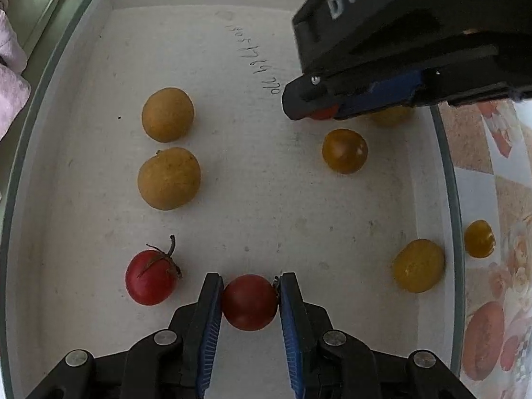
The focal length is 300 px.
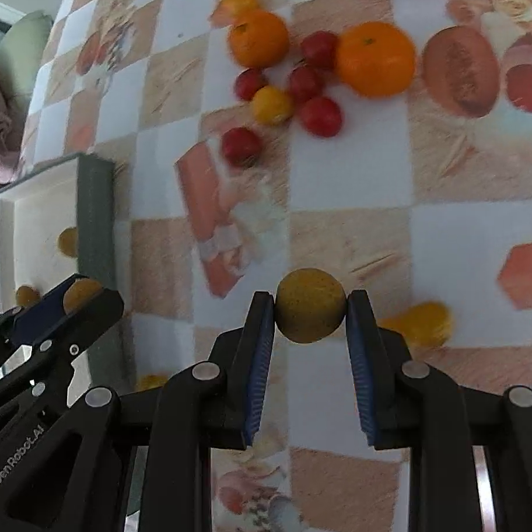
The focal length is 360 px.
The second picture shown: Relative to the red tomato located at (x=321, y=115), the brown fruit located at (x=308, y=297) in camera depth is closer.
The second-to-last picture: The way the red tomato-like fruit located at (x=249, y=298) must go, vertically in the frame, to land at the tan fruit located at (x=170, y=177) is up.
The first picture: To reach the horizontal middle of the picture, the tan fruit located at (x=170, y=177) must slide right.
